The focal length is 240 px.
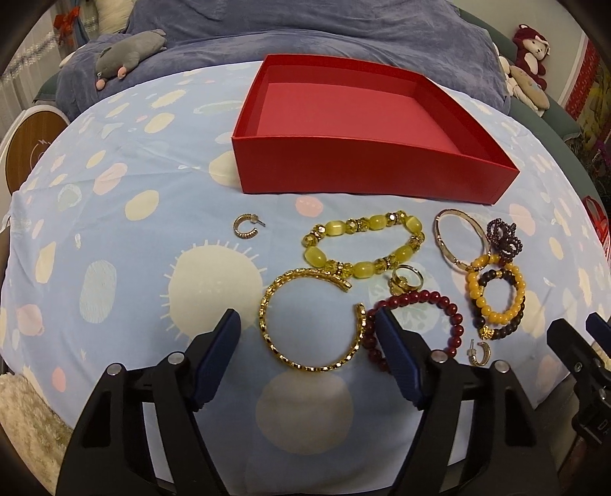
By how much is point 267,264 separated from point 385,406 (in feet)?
0.351

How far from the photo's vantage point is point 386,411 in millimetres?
98

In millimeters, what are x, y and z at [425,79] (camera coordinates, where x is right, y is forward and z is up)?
(182, 253, 256)

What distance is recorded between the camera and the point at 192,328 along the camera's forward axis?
11.5 centimetres

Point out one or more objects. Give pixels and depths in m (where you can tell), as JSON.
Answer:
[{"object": "planet-print cloth", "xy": [134, 244], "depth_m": 0.138}, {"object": "dark red bead bracelet", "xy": [432, 305]}, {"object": "empty red box", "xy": [367, 179], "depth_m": 0.157}, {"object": "gold open bangle", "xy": [311, 319]}]

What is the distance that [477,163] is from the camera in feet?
0.447

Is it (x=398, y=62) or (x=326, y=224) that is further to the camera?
(x=398, y=62)

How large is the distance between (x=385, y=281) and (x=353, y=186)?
71 millimetres

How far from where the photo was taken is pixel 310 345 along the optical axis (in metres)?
0.116

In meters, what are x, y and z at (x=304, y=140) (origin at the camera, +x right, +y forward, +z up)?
(-0.001, 0.127, 0.062)

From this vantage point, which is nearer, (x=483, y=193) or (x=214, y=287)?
(x=214, y=287)

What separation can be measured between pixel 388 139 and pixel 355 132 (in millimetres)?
35

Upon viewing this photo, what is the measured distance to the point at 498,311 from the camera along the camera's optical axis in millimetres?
128

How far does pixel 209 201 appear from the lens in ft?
0.526

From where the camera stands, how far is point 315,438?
9.0cm

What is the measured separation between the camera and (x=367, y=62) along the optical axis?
9.99 inches

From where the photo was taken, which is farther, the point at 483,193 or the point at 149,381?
the point at 483,193

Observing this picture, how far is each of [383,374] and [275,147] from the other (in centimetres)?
14.3
